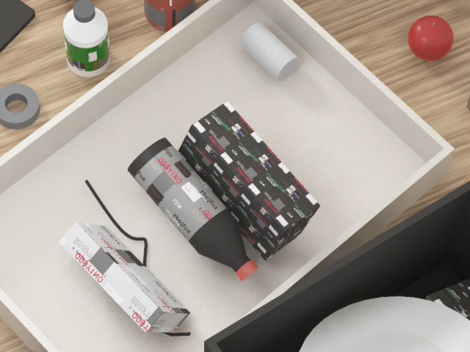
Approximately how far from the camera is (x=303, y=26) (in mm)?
2534

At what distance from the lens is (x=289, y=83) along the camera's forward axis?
2554mm

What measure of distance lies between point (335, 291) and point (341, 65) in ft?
1.336

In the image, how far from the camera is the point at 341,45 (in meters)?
2.501

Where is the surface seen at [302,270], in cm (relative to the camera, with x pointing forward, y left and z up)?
(233.9, -8.9, -12.5)

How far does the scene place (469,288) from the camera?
2.266m

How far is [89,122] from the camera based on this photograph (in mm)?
2502

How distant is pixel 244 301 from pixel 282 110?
0.986 ft

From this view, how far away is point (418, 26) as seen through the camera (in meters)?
2.543

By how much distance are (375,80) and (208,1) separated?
10.42 inches

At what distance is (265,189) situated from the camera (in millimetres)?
2328

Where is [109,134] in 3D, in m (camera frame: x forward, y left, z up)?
(2.508, 0.177, 0.058)

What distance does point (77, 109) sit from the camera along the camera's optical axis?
2447 mm

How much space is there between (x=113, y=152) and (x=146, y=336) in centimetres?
28.1

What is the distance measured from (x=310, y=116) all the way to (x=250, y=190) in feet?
0.817

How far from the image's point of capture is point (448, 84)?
2.564 m

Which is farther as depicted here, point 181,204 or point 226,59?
point 226,59

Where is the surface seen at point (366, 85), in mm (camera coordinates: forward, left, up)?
(2494, -184, 127)

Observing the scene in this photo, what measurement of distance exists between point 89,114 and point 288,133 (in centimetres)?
28.1

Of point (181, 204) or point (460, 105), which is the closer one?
point (181, 204)
